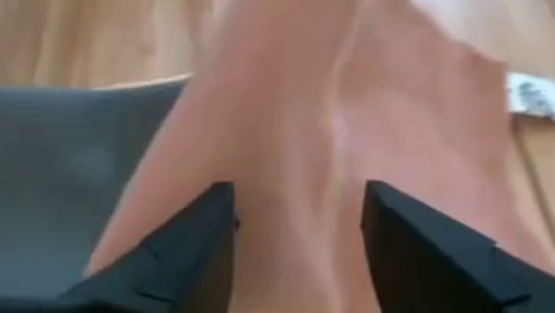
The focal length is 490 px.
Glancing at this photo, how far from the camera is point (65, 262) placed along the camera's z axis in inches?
9.34

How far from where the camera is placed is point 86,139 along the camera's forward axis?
264mm

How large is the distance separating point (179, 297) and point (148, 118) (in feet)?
0.74

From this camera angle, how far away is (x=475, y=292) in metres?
0.06

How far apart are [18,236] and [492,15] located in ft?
1.16

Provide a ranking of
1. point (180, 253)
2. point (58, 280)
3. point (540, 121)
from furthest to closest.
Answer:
point (540, 121)
point (58, 280)
point (180, 253)

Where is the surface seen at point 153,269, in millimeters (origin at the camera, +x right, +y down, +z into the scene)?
(-17, 15, 66)

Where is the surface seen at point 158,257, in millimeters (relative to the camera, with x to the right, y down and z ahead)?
(-17, 14, 70)

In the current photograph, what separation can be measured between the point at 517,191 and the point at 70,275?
0.25 meters

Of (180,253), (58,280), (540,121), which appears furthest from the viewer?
(540,121)

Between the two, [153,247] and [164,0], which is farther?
[164,0]

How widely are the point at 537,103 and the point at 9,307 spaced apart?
350 millimetres

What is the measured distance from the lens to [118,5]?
1.234 ft

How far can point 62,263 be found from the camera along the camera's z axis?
23.7cm

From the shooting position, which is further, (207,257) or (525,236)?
(525,236)

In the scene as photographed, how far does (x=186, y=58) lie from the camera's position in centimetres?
34.8

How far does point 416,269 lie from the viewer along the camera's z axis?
0.08 meters

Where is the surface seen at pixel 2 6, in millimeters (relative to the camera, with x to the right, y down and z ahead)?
(-224, -121, 373)

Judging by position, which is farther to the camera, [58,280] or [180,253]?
[58,280]

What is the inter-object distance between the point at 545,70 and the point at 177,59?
257 mm

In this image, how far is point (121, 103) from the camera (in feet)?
0.90

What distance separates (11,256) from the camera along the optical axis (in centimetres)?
23.5

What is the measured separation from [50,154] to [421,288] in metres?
0.23
